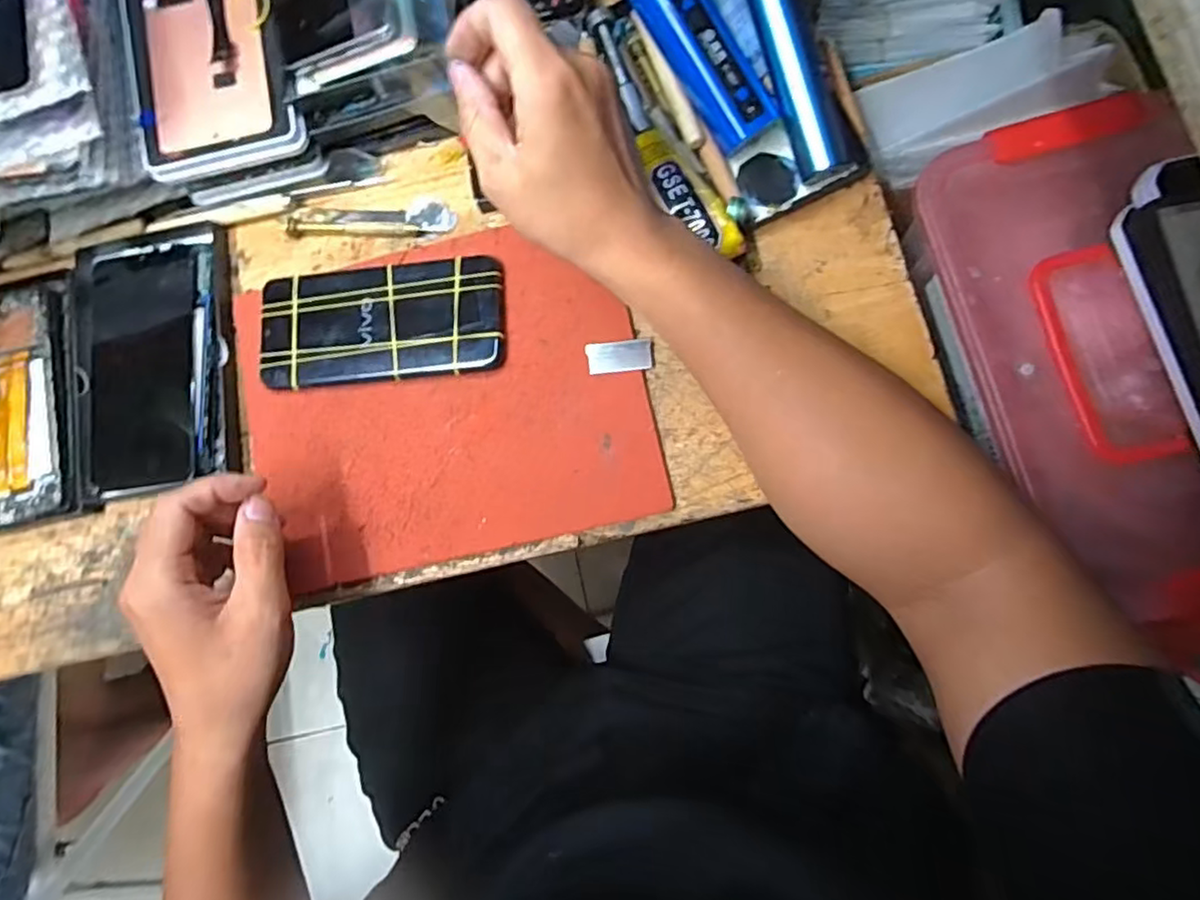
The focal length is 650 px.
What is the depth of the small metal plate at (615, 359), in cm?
39.5
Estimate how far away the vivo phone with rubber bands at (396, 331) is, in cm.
41.6
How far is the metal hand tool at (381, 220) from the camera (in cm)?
44.1
